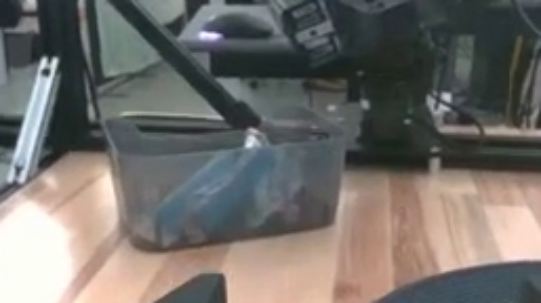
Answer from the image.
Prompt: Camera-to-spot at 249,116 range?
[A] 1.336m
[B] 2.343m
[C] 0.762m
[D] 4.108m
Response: [C]

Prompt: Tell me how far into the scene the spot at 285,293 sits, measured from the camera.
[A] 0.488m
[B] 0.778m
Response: [A]

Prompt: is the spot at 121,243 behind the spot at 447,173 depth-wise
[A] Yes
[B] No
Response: [B]

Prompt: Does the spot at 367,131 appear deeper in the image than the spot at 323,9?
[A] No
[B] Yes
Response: [B]

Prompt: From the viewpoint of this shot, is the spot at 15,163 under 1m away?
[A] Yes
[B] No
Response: [A]

